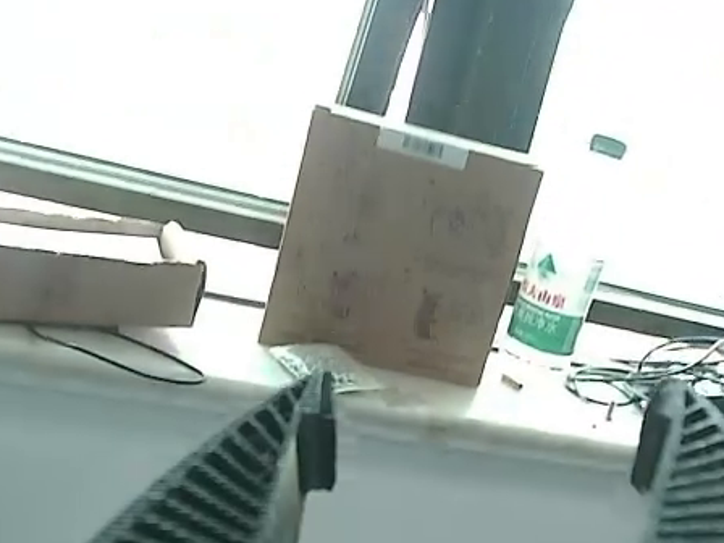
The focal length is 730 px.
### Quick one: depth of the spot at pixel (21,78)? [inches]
38.5 in

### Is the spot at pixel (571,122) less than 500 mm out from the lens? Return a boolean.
false

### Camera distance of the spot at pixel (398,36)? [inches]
32.7 in

